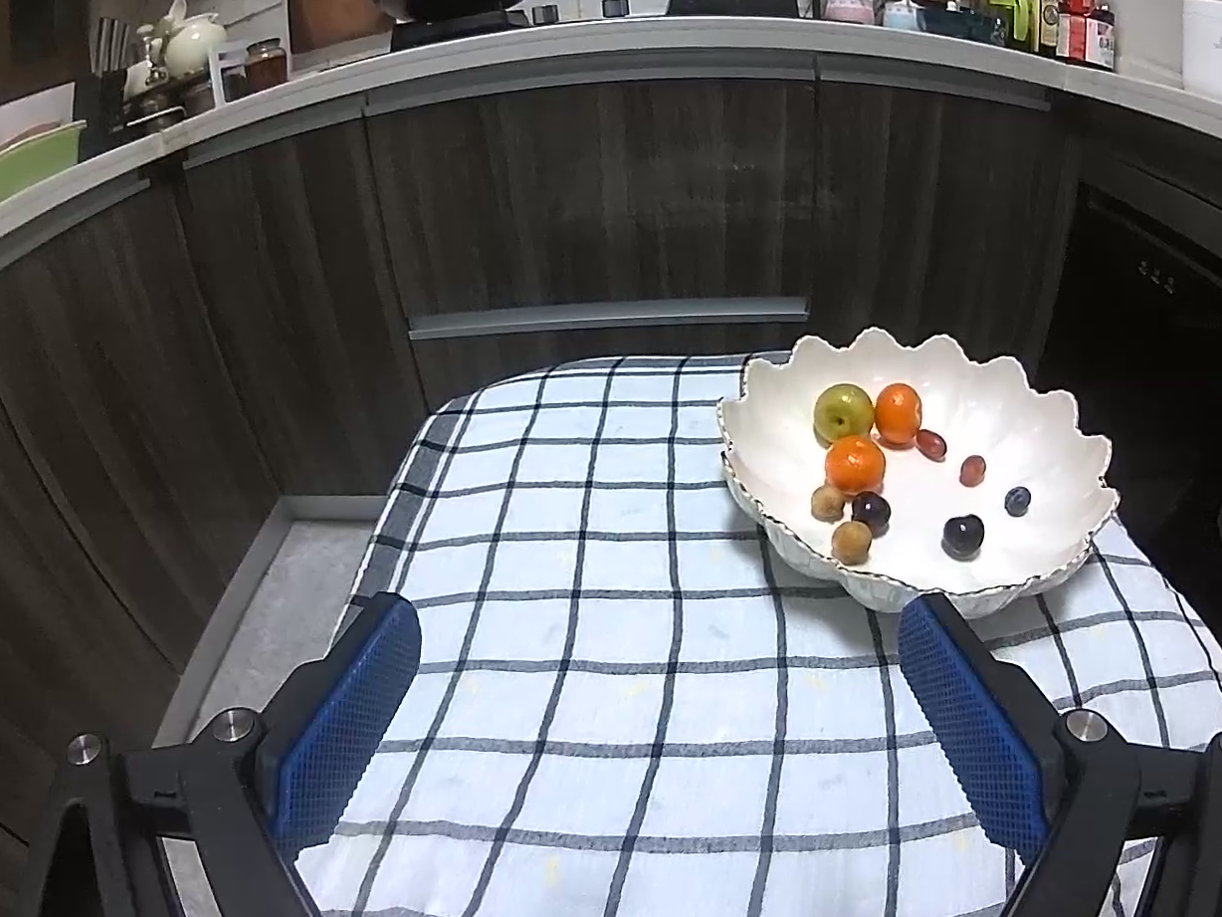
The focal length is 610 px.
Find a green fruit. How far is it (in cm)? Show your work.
Position in the image: (845, 408)
Opposite edges: (813, 419), (873, 403)
Apparent size = √((873 - 813)² + (419 - 403)²) = 62 px
Actual size ≈ 4.8 cm
Distance from the camera = focal length · actual size / apparent size = 610 · 4.8 / 62 = 47.2 cm
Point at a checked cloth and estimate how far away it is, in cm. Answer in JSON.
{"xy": [657, 799], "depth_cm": 25.4}
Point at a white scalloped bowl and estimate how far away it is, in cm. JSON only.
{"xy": [1033, 444], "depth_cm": 40.9}
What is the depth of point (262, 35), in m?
0.965
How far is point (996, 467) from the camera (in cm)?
42.6
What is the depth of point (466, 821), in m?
0.240
